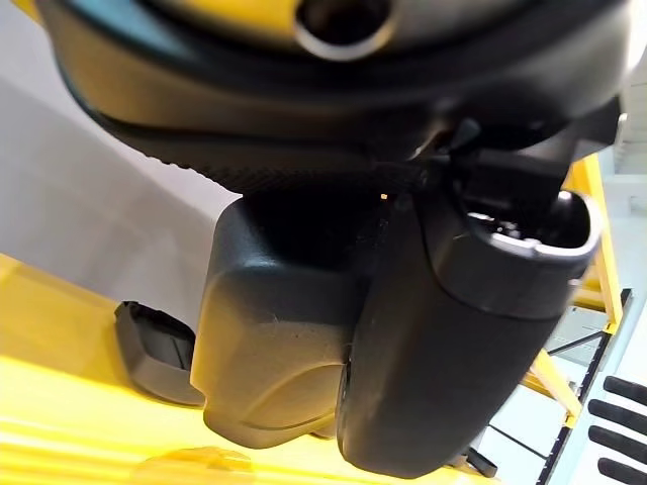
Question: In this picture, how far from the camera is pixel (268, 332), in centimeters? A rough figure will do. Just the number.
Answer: 9

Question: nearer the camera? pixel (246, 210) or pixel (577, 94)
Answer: pixel (577, 94)

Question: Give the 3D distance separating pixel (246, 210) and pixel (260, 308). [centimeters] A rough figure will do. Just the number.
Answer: 3

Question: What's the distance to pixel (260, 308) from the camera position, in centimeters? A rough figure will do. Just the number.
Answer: 9

